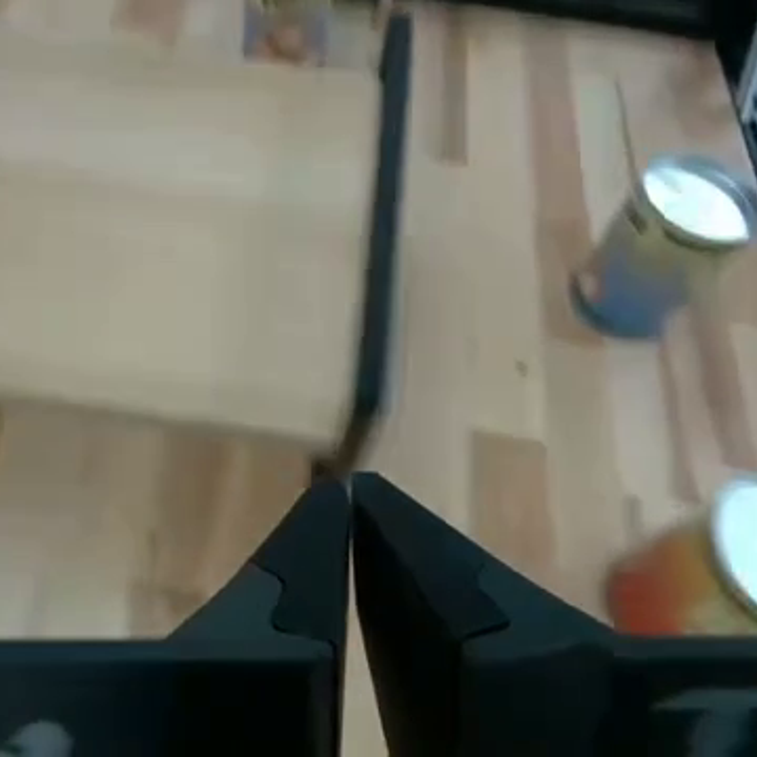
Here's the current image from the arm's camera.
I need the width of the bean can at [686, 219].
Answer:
6.6 centimetres
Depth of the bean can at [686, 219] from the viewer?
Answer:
37.2 centimetres
